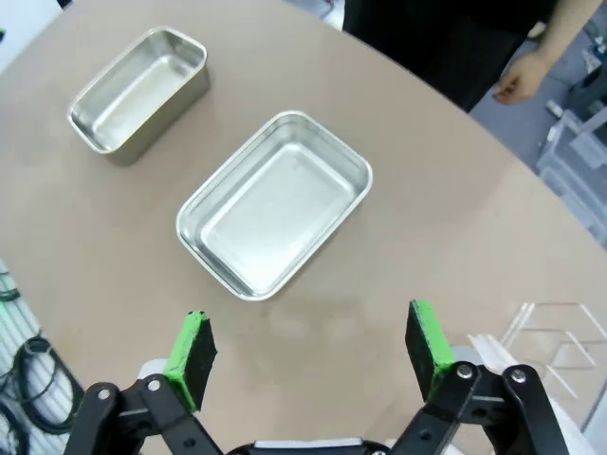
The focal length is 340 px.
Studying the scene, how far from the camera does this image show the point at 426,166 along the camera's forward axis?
1.308ft

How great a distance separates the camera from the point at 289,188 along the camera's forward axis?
392 mm

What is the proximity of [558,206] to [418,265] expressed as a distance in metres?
0.238

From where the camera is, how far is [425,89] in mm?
425

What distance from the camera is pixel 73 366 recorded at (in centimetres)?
34.5

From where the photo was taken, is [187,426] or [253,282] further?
[253,282]

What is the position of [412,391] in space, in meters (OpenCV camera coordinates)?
(0.119, 0.170, 0.340)

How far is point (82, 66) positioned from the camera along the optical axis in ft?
1.469

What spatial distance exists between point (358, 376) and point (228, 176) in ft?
0.835

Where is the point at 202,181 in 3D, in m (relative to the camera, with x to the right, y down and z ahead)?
(-0.120, -0.065, 0.396)

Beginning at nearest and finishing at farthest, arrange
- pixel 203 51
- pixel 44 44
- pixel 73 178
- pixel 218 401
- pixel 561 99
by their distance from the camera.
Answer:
pixel 218 401, pixel 203 51, pixel 73 178, pixel 44 44, pixel 561 99

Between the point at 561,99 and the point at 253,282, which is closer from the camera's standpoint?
the point at 253,282

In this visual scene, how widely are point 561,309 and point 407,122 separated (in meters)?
0.322

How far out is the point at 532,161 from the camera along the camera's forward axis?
4.555 ft

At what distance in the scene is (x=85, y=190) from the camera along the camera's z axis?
0.396m

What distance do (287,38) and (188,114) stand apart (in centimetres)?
18.3

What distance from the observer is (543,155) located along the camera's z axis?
4.396 feet

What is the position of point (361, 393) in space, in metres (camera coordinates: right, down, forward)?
(0.062, 0.169, 0.340)

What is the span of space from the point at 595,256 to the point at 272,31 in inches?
22.77

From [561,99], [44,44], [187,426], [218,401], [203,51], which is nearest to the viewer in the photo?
[187,426]

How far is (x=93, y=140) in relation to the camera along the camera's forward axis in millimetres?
399

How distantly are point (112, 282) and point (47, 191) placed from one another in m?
0.185

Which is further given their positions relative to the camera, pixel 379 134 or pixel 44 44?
pixel 44 44
